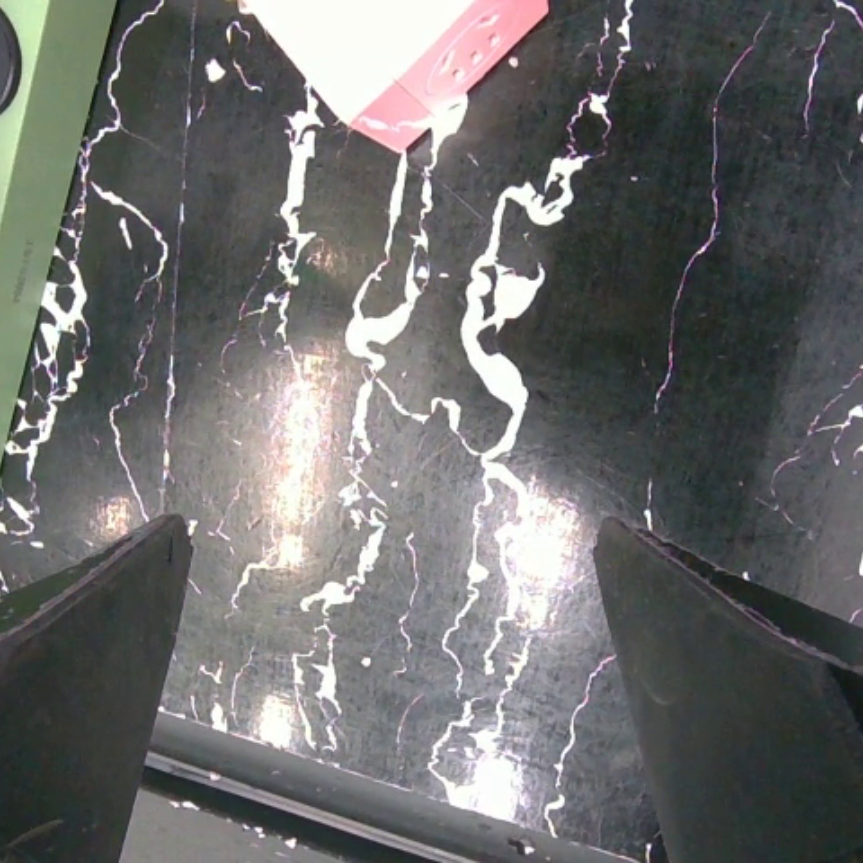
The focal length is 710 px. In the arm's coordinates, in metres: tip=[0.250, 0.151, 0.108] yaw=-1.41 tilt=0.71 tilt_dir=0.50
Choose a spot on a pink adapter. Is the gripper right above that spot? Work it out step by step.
Pink adapter: pixel (385, 63)
Spot straight below the gripper: (472, 439)
Error right in the picture: about -0.011 m
Error up in the picture: about 0.102 m
Picture right, in the arm's axes = (cos(yaw), sin(yaw)) = (cos(-1.41), sin(-1.41)) = (0.160, -0.987)
Picture up, in the arm's axes = (-sin(yaw), cos(yaw)) = (0.987, 0.160)
Move = error right * picture right + error up * picture up = -0.011 * (0.160, -0.987) + 0.102 * (0.987, 0.160) = (0.099, 0.027) m
Goal = tip + move = (0.250, 0.151) + (0.099, 0.027) = (0.349, 0.178) m
Distance to move = sqrt(0.099^2 + 0.027^2) = 0.103 m
Lined up (within 0.02 m)? 0.103 >= 0.02, so no
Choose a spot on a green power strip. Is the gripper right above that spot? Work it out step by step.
Green power strip: pixel (26, 148)
Spot straight below the gripper: (472, 439)
Error right in the picture: about -0.144 m
Error up in the picture: about 0.097 m
Picture right, in the arm's axes = (cos(yaw), sin(yaw)) = (cos(-1.41), sin(-1.41)) = (0.160, -0.987)
Picture up, in the arm's axes = (-sin(yaw), cos(yaw)) = (0.987, 0.160)
Move = error right * picture right + error up * picture up = -0.144 * (0.160, -0.987) + 0.097 * (0.987, 0.160) = (0.073, 0.158) m
Goal = tip + move = (0.250, 0.151) + (0.073, 0.158) = (0.323, 0.309) m
Distance to move = sqrt(0.073^2 + 0.158^2) = 0.174 m
Lined up (within 0.02 m)? 0.174 >= 0.02, so no
